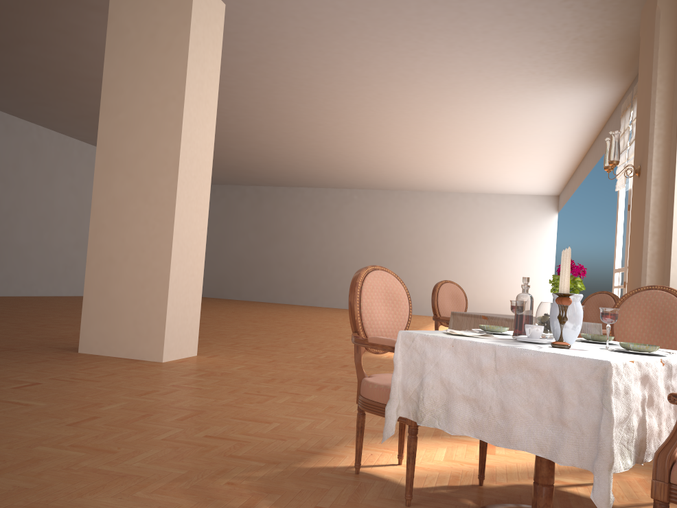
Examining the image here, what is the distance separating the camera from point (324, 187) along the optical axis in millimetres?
20341

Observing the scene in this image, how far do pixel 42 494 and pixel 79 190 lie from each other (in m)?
14.9

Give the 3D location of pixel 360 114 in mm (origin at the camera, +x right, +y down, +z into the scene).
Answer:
(417, -2599, 11411)

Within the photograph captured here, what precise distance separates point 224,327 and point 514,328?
799 centimetres

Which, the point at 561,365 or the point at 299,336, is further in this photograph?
the point at 299,336

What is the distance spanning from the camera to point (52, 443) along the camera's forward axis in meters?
2.80

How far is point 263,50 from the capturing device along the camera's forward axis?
28.0 ft

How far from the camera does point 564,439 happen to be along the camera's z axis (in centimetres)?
170

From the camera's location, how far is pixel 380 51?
8257mm

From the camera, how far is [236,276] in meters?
21.2

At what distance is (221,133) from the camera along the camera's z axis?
13.7m

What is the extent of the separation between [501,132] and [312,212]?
31.6 ft

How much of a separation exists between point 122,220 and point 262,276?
50.1 feet

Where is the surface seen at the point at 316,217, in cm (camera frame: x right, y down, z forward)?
(-76, -124, 2059)

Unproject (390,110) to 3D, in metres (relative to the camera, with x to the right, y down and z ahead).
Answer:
(0.93, -2.58, 11.01)

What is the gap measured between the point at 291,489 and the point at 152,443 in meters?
0.86

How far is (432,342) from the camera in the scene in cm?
209

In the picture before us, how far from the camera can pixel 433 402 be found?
2046mm

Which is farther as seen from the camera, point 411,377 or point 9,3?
point 9,3

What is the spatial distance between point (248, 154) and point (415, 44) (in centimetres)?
853

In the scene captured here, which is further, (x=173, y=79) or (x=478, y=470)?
(x=173, y=79)

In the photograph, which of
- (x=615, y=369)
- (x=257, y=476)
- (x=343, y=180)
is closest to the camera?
(x=615, y=369)

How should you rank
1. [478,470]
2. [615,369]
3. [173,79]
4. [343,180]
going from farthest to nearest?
1. [343,180]
2. [173,79]
3. [478,470]
4. [615,369]
